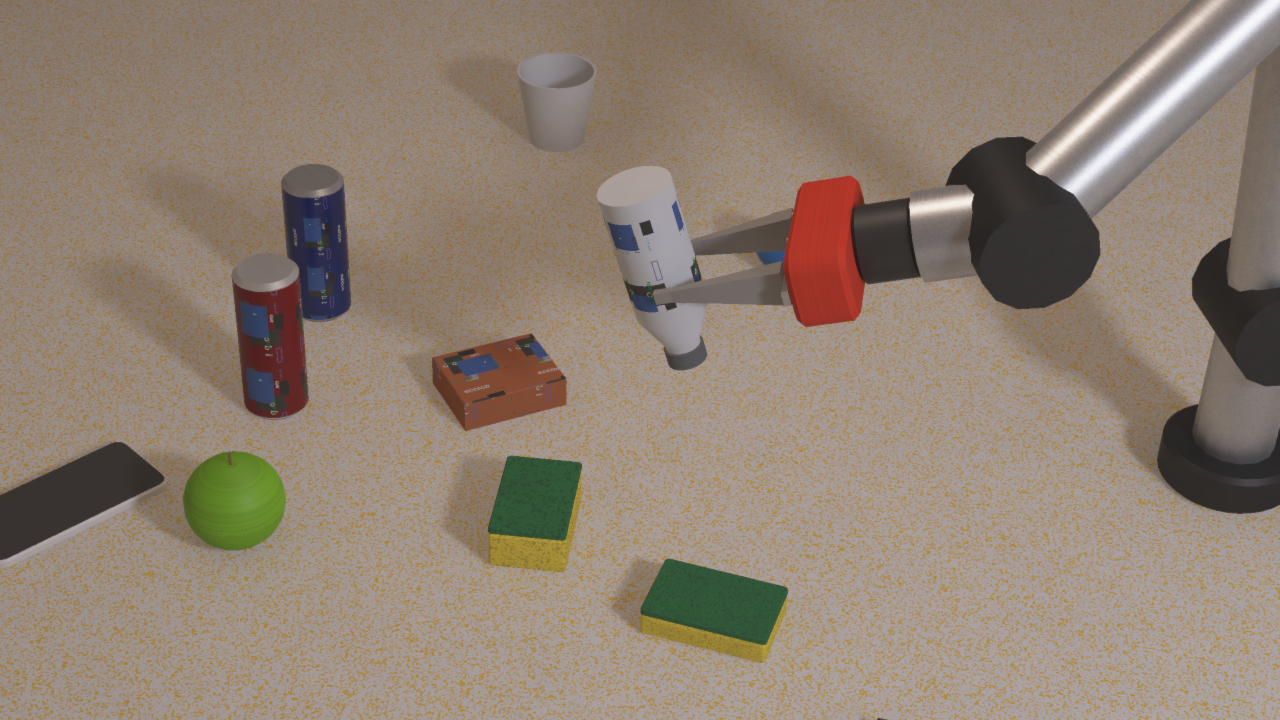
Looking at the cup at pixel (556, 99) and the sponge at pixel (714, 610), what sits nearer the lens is the sponge.
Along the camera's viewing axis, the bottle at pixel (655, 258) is 1.5 m out.
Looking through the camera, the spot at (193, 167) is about 2.1 m away.
